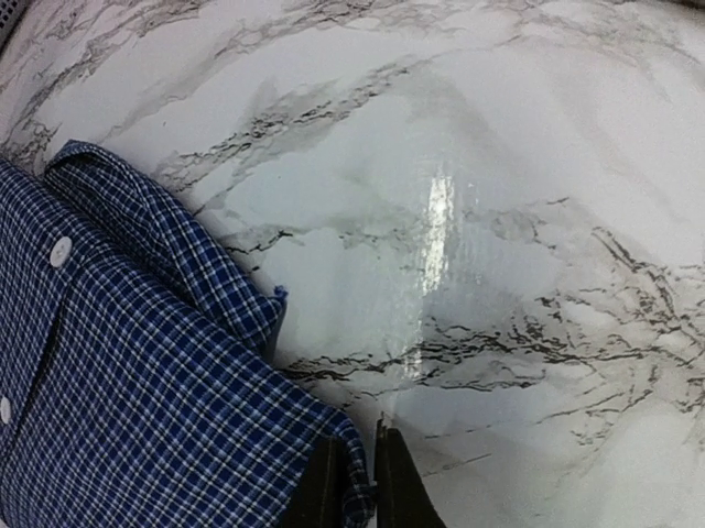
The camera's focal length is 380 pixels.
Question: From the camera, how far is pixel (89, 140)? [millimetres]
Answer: 178 mm

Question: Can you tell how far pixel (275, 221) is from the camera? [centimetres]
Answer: 13.5 cm

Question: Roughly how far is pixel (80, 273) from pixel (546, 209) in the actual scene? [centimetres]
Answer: 16.4 cm

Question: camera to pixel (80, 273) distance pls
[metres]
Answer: 0.117 m

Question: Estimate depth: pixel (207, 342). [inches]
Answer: 4.3 in

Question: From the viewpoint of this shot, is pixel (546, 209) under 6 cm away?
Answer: no

